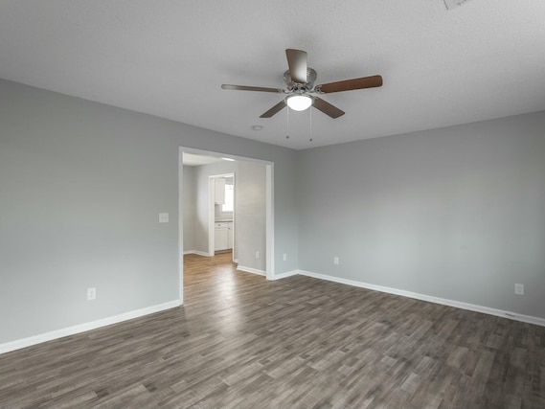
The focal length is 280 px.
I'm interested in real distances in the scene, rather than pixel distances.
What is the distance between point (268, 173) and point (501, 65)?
347 cm

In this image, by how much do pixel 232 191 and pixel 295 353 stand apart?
6.21m

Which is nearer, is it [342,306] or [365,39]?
[365,39]

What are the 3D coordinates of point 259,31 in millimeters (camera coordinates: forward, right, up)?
(1808, -88, 1112)

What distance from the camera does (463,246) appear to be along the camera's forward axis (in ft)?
12.4

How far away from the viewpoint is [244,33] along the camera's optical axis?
1.83 metres

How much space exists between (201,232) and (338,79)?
605 centimetres

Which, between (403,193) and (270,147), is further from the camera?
(270,147)

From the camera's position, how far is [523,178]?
11.1 ft

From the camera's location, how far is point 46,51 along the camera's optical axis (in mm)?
2057

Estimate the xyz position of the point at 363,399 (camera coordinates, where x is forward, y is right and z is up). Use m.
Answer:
(1.93, 0.62, -1.33)

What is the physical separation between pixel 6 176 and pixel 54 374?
176cm

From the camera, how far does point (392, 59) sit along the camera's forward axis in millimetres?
2174

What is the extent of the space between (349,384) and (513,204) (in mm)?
3002

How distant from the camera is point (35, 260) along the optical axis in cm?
266

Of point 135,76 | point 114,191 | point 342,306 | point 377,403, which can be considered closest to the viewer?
point 377,403

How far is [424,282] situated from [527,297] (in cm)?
108

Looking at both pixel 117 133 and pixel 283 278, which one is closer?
pixel 117 133

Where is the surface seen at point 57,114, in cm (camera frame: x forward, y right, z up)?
(280, -216, 90)

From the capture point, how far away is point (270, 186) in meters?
5.13

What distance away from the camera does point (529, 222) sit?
3343 mm

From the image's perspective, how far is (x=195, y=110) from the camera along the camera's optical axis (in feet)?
10.7

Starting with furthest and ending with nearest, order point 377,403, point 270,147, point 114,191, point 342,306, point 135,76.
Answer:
point 270,147 → point 342,306 → point 114,191 → point 135,76 → point 377,403
